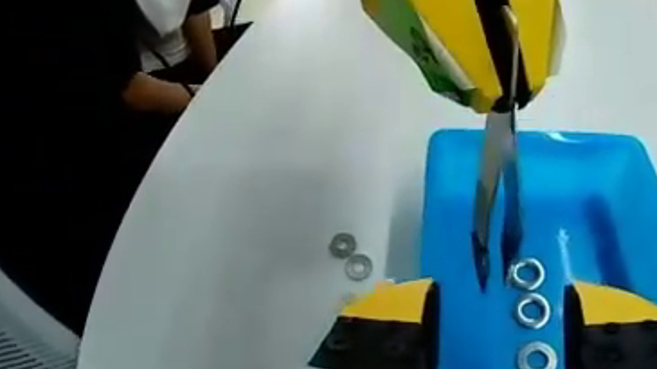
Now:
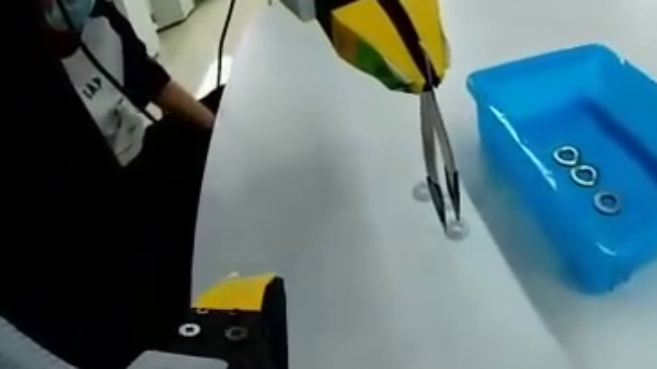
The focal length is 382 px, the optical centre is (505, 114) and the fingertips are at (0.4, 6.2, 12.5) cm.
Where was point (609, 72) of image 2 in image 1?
[631, 178]
